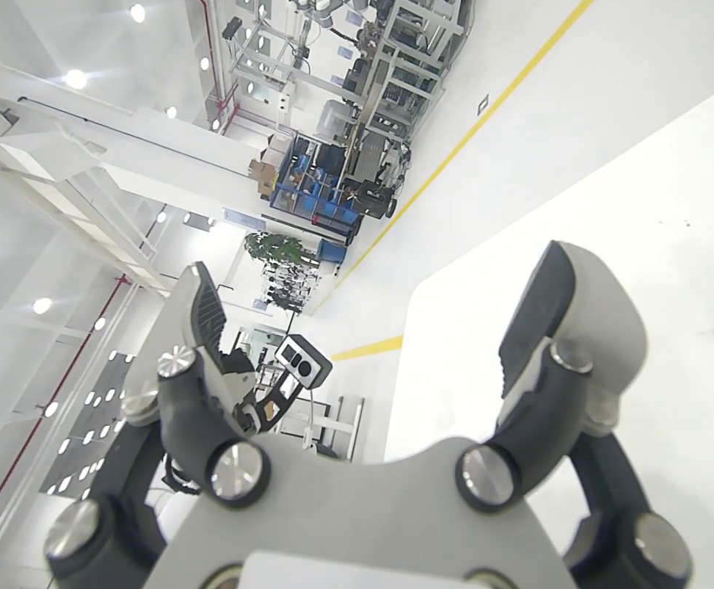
Relative to the camera, pixel (196, 80) sits at a depth of five hundred fifty-four centimetres.
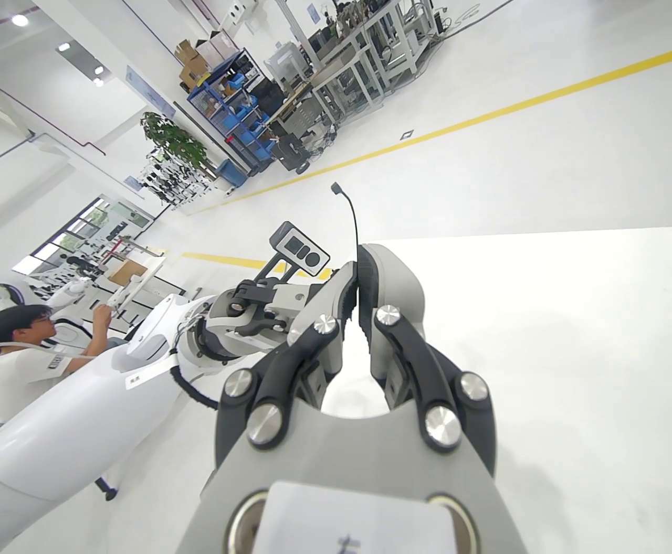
Relative to the camera, pixel (219, 227) sits at a depth of four hundred eleven centimetres.
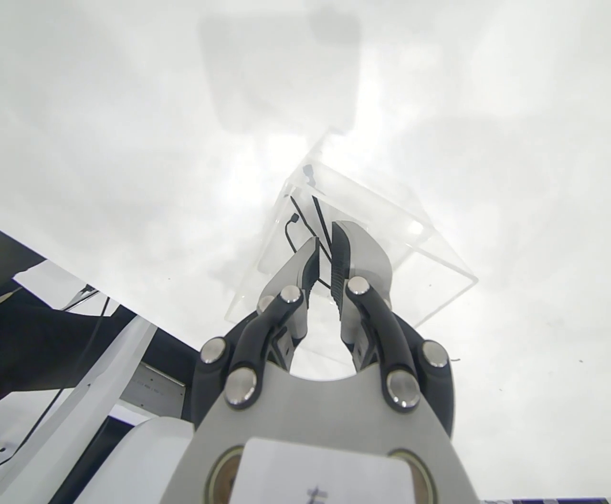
Relative to the camera, pixel (380, 313) sits at a depth of eight centimetres.
